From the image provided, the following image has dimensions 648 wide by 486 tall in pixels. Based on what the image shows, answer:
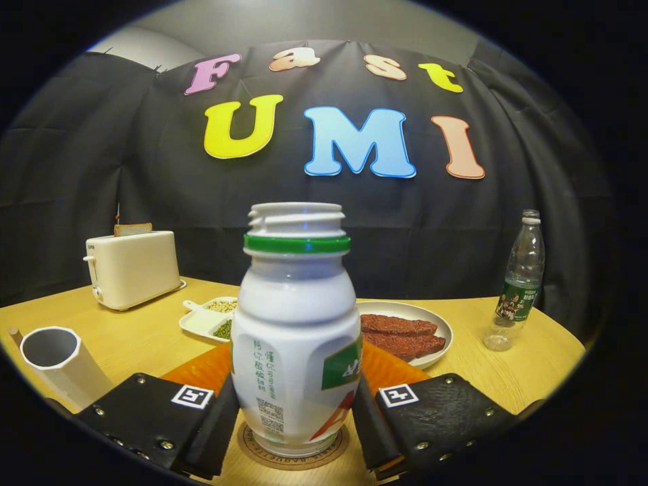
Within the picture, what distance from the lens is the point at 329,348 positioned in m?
0.066

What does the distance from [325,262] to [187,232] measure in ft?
2.630

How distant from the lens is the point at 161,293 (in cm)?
39.3

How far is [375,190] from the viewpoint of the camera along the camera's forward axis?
2.107 feet

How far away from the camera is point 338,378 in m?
0.068

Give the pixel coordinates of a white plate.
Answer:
(444, 329)

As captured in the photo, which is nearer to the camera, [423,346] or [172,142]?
[423,346]

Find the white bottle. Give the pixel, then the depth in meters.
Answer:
(296, 337), 0.064 meters

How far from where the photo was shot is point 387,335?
29.6 cm

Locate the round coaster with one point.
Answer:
[295, 464]

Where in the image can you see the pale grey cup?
(60, 362)

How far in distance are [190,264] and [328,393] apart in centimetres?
80.4

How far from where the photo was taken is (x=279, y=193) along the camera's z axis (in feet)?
2.182

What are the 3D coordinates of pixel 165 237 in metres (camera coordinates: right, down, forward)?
(-0.362, -0.019, 0.414)

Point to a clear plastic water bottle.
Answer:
[517,283]

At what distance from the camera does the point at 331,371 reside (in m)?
0.066

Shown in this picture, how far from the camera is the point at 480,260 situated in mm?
615

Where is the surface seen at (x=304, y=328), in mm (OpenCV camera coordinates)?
(-6, 31, 66)

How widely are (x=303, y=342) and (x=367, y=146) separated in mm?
708

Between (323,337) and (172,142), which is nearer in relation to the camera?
(323,337)

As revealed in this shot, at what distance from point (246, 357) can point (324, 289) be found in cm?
4.1

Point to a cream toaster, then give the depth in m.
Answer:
[132, 268], 0.313 m

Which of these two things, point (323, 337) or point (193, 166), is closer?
point (323, 337)
